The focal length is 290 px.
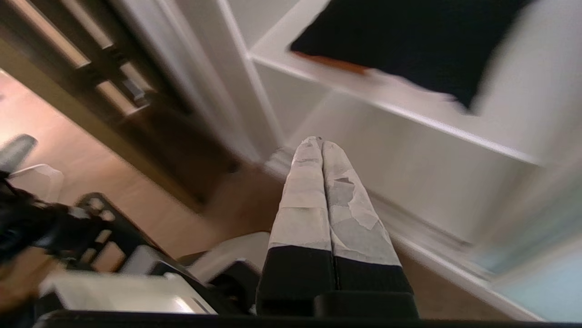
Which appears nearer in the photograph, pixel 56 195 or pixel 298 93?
pixel 298 93

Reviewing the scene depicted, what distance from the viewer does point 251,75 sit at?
0.880m

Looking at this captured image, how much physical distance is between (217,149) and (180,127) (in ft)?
0.889

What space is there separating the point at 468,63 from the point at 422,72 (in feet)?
0.255

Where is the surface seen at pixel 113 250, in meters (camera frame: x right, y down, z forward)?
(-0.374, 0.178, 0.608)

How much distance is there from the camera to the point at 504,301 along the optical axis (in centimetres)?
82.2

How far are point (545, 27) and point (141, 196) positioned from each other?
1515 millimetres

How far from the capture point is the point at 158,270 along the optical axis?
1.778ft

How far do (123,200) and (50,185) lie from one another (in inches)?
22.02

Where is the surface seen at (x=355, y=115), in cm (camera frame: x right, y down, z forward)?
(24.2, -19.1, 113.4)

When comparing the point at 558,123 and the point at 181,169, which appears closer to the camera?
the point at 558,123

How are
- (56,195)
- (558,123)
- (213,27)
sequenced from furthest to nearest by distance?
(56,195)
(213,27)
(558,123)

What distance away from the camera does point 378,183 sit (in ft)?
3.342

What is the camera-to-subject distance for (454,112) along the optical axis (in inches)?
21.79

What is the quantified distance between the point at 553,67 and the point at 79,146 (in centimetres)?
203.8

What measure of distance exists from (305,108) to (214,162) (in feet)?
1.601

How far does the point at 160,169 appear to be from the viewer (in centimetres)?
99.4

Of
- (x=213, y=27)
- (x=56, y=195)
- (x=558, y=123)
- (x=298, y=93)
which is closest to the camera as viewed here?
(x=558, y=123)

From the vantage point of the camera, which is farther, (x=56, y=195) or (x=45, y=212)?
(x=56, y=195)

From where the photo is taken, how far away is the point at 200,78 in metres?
0.811

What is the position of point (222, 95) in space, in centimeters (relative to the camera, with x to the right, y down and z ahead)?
(-20.0, -19.7, 83.7)

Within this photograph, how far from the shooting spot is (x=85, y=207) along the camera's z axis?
2.120 feet

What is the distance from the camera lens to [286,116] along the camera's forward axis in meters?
1.108
